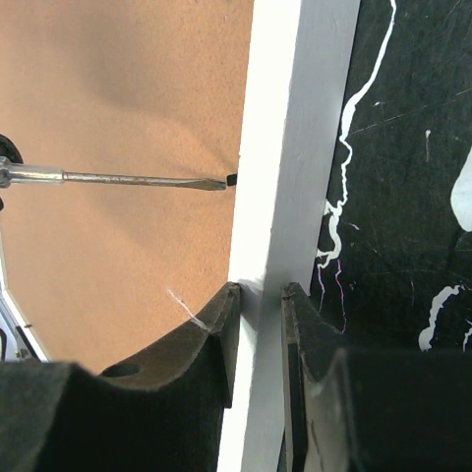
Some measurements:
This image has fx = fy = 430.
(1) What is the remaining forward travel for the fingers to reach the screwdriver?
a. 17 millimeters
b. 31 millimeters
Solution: a
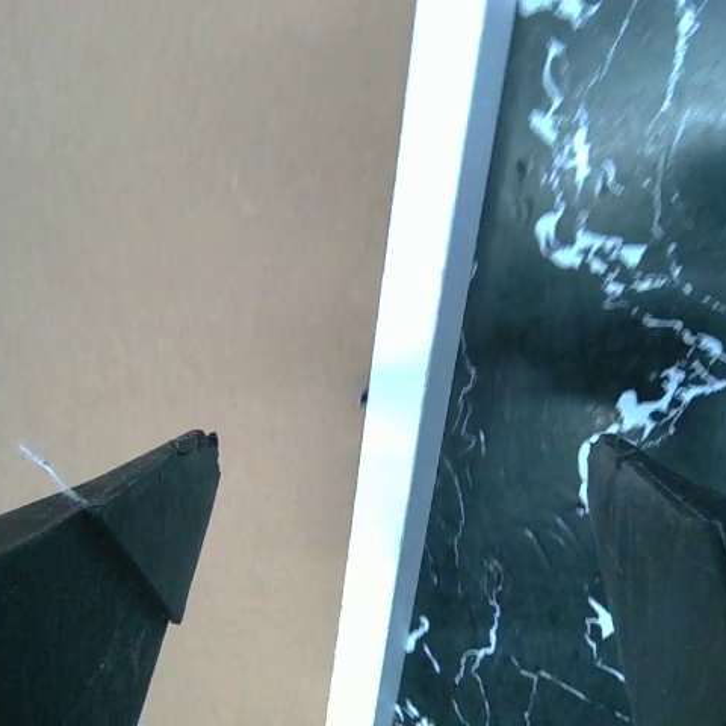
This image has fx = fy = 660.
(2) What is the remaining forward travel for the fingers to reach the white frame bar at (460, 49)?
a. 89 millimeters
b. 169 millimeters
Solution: a
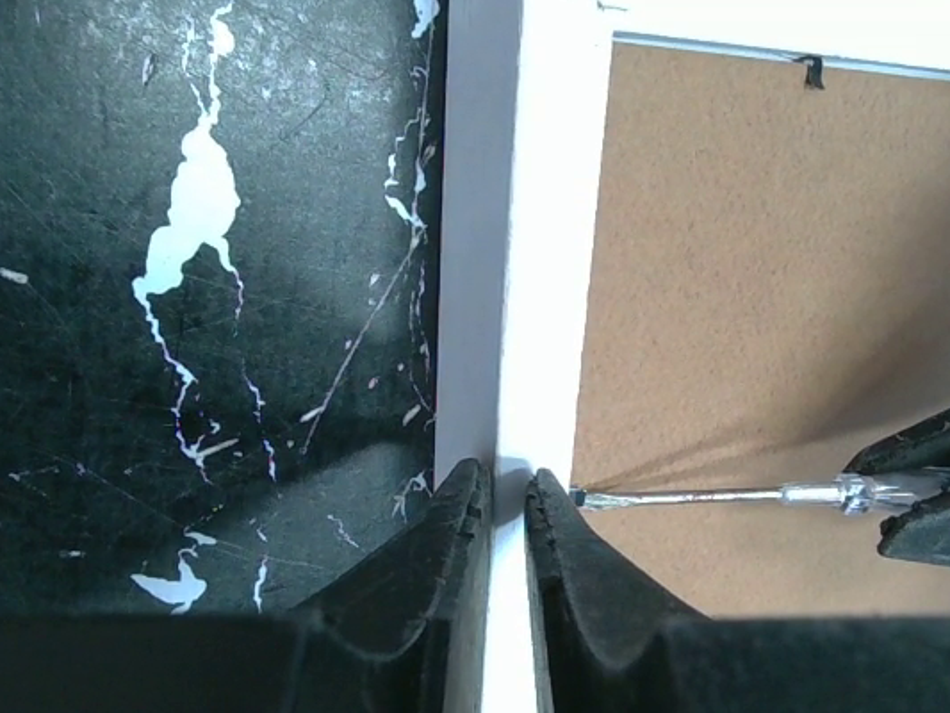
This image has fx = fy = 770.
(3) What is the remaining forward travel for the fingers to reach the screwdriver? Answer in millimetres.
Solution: 14 millimeters
